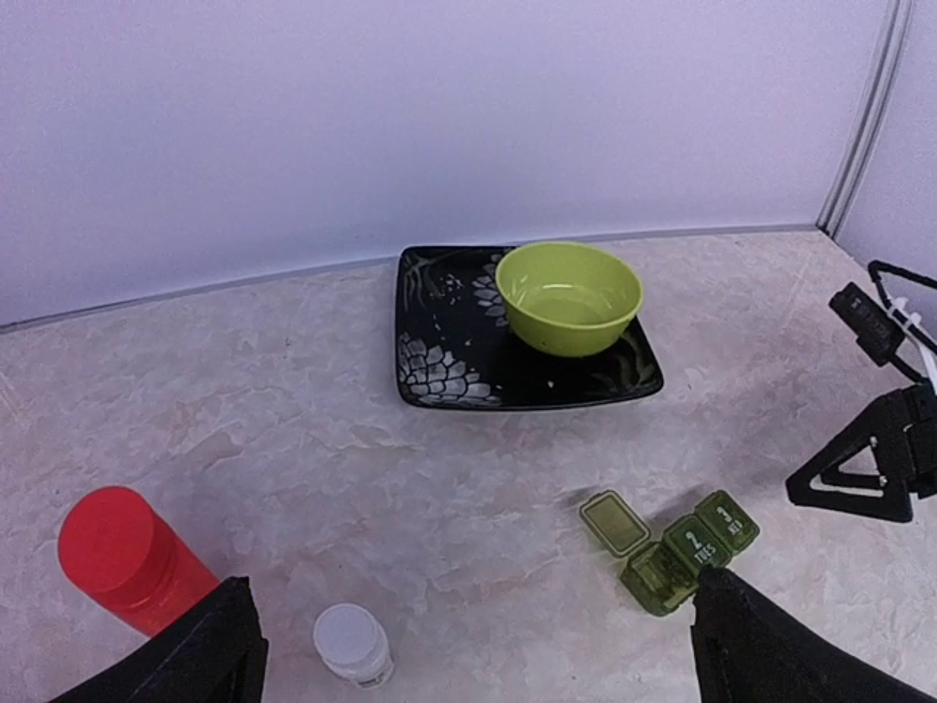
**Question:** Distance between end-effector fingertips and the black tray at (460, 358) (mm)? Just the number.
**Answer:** 300

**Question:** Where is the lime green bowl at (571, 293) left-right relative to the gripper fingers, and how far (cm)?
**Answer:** 8.6 to the right

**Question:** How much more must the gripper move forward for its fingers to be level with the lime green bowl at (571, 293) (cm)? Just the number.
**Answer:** 34.5

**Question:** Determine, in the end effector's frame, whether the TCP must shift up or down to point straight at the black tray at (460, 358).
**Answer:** down

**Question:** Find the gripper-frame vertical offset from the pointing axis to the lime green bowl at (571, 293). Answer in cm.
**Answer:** 5.7 down

